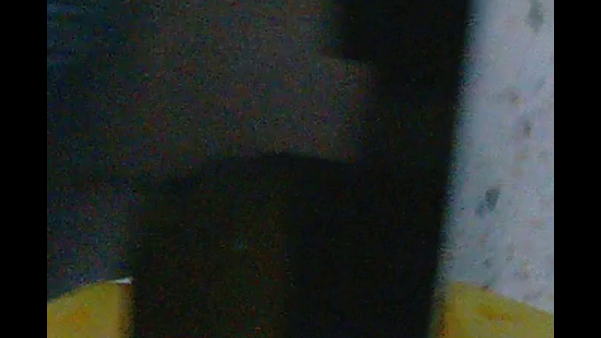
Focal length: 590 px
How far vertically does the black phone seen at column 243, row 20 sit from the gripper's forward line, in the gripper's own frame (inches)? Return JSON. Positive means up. {"up_in": 1.6}
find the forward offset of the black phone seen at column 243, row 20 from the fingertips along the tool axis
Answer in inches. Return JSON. {"value_in": 1.0}
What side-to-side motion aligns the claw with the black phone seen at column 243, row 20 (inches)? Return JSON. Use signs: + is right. {"right_in": -0.3}
